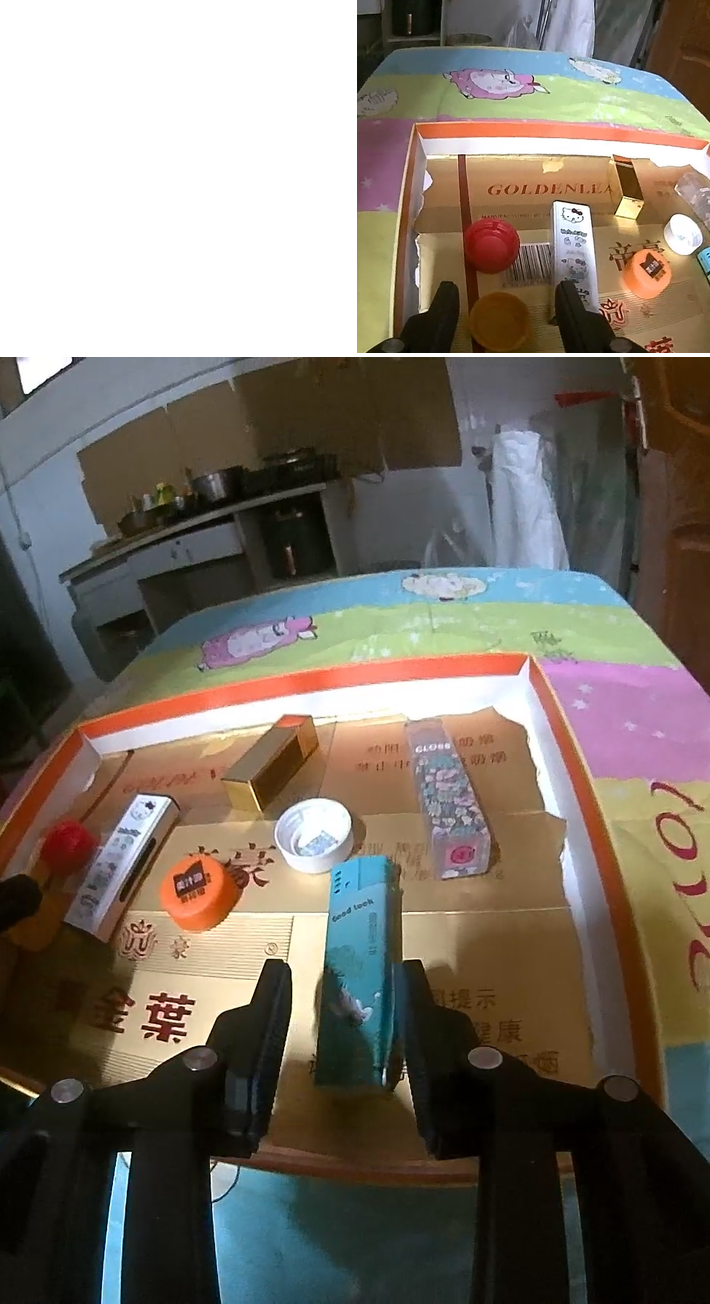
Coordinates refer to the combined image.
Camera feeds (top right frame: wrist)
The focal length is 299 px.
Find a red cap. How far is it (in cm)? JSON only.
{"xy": [489, 244], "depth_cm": 16.4}
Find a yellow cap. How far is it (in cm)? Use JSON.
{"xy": [498, 321], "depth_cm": 14.1}
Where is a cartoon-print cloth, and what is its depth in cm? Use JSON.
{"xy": [357, 183], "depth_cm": 20.7}
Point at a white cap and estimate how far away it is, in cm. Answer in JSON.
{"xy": [682, 234], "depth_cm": 18.8}
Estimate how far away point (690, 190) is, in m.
0.228
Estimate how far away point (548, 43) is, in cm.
135.1
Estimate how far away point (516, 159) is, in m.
0.244
